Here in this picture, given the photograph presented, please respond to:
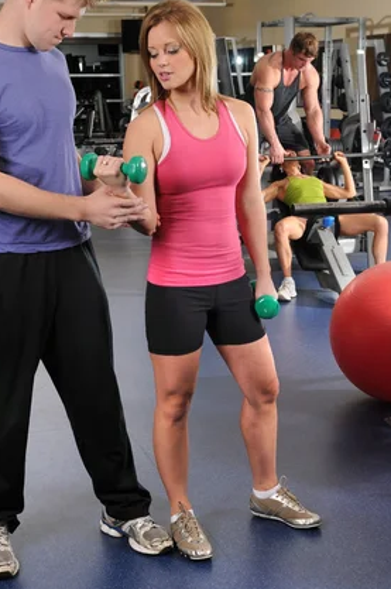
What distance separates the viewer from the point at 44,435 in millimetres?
2465

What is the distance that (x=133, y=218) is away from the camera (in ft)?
4.96

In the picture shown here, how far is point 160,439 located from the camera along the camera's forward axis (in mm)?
1786

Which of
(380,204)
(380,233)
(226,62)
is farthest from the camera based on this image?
(226,62)

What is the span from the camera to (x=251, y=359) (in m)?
1.75

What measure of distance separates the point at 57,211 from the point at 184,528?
71 cm

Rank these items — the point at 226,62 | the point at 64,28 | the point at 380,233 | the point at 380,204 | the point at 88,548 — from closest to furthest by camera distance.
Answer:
the point at 64,28 → the point at 88,548 → the point at 380,204 → the point at 380,233 → the point at 226,62

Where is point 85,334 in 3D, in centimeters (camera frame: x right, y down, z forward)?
(-21, 7, 170)

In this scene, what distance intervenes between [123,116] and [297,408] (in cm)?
1067

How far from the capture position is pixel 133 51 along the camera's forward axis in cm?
1449

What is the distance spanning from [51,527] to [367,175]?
10.7ft

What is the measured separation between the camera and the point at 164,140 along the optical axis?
5.28 feet

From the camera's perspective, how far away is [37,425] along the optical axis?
2.54 m

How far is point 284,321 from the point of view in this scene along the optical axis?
12.1 ft

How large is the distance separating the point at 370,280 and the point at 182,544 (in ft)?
3.74

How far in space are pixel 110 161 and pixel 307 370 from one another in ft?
5.57

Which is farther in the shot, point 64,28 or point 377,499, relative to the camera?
point 377,499

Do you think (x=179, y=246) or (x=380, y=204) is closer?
(x=179, y=246)

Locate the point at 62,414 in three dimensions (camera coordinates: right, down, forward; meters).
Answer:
(-0.38, 0.34, 2.63)

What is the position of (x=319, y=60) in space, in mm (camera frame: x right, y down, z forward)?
(1365, -2576, 9968)

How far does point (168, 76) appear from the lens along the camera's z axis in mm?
1615

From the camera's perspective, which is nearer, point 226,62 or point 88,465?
point 88,465

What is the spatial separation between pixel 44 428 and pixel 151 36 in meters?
1.28
